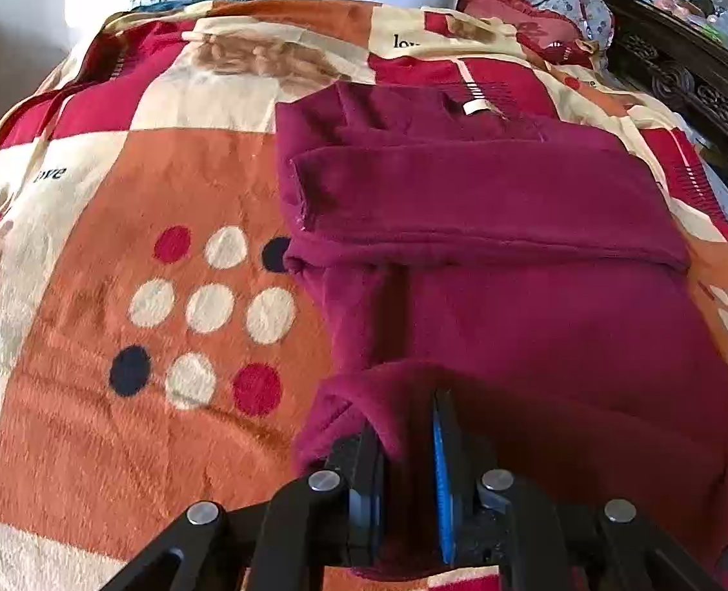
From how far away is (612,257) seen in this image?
278 millimetres

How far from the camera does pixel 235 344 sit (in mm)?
229

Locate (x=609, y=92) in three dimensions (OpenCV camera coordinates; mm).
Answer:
(539, -467, 684)

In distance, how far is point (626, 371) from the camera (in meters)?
0.227

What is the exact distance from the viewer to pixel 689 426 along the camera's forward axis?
0.676 feet

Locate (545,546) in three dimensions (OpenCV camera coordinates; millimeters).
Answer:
(31, 45, 54)

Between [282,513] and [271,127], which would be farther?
[271,127]

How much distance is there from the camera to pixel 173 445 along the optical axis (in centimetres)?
18.6

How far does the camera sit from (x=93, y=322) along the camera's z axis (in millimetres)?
216

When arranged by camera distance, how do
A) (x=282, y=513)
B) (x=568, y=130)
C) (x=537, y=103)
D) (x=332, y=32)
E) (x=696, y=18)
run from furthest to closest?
(x=696, y=18) → (x=332, y=32) → (x=537, y=103) → (x=568, y=130) → (x=282, y=513)

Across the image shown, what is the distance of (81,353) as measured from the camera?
203 millimetres

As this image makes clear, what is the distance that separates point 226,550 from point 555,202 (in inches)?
12.41

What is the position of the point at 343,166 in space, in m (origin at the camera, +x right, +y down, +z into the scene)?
(-0.017, -0.095, 0.282)

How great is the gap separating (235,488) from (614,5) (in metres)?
1.660

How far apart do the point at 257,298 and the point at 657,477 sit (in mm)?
276

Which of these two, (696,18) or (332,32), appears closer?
(332,32)

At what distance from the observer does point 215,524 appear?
6.8cm

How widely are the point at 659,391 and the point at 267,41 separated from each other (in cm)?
53.6

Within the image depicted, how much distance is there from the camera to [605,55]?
36.15 inches

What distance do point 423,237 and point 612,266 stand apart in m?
0.164

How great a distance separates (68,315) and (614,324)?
1.267ft

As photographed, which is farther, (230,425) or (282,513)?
(230,425)

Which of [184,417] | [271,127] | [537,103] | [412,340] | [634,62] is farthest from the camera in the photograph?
[634,62]
